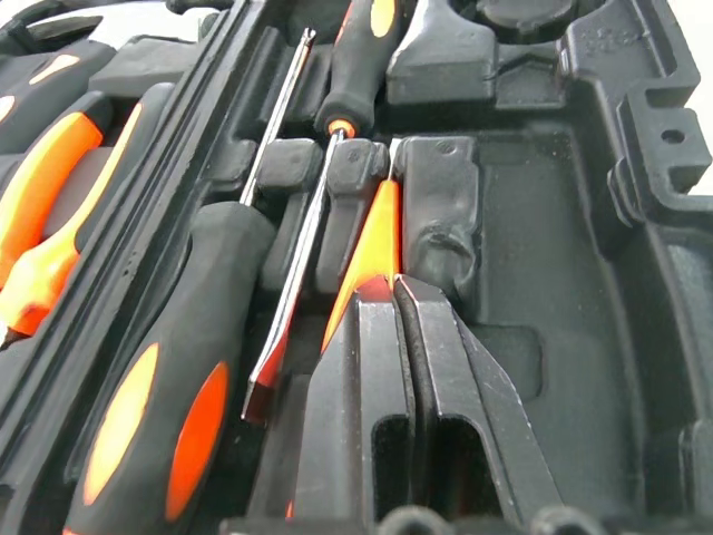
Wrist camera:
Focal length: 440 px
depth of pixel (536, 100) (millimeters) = 138
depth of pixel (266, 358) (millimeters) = 102
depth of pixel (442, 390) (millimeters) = 61
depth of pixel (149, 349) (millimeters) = 100
